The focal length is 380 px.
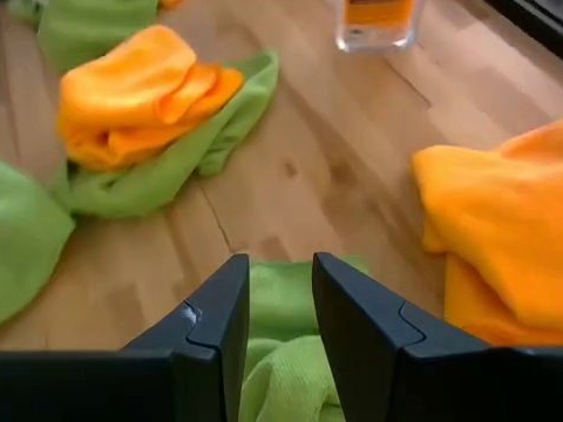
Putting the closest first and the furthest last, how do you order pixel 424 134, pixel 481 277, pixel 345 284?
pixel 345 284
pixel 481 277
pixel 424 134

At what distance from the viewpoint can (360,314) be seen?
75mm

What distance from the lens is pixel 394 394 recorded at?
0.064 meters

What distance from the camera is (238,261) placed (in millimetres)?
96

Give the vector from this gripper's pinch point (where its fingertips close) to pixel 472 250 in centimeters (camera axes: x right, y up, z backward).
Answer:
(11.7, -0.7, -13.9)

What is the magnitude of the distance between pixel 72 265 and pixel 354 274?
28.9 centimetres

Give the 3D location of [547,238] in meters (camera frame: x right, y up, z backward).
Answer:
(0.152, -0.016, -0.230)

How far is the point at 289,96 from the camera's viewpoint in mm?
351

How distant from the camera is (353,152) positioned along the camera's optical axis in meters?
0.327

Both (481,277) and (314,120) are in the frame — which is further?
(314,120)

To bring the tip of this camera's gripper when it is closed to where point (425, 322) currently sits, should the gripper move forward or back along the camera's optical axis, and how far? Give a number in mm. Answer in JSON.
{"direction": "back", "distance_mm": 41}

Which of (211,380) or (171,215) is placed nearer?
(211,380)

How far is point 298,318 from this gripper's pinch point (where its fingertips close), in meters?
0.164

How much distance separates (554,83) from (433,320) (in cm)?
35.9

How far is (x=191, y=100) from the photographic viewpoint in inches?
12.26

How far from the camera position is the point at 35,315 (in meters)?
0.292

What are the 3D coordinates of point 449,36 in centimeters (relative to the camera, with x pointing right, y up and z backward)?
(15.5, 16.1, -36.4)

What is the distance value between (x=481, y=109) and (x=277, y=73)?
0.590 ft

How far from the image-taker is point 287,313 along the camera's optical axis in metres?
0.266

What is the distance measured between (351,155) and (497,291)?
14.7 cm

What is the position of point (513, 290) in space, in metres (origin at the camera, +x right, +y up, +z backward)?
(0.135, -0.046, -0.234)

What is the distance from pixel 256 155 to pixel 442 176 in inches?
5.85

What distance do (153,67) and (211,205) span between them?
0.397 ft

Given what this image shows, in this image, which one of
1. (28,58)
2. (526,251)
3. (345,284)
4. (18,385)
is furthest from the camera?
(28,58)

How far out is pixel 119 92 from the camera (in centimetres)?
29.4

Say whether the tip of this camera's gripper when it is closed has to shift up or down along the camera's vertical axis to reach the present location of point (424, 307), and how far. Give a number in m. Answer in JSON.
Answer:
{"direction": "down", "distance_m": 0.051}

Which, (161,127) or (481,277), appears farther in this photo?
(161,127)
